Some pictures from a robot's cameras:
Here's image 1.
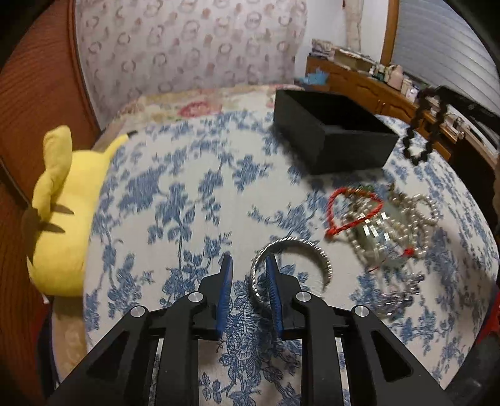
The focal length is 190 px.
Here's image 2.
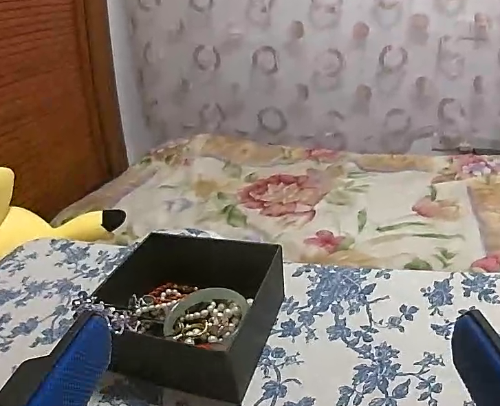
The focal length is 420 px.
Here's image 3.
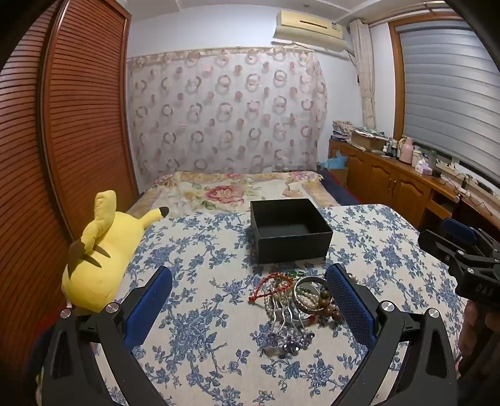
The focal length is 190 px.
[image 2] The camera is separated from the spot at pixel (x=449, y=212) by 1.050 m.
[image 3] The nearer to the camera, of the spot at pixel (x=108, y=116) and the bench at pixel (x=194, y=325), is the bench at pixel (x=194, y=325).
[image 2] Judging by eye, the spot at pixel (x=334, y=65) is 2.036 m from the camera.
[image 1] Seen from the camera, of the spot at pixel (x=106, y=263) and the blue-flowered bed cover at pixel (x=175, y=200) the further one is the blue-flowered bed cover at pixel (x=175, y=200).
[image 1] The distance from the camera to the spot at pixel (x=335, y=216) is 0.169 m.
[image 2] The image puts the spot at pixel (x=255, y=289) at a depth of 0.372 m.
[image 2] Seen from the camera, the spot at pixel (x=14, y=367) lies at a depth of 0.315 m.
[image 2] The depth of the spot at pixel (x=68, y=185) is 1.295 m.
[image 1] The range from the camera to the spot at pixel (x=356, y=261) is 0.142 m.
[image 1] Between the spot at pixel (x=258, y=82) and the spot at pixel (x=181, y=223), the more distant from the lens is the spot at pixel (x=258, y=82).
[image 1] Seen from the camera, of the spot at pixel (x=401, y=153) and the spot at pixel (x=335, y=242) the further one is the spot at pixel (x=401, y=153).
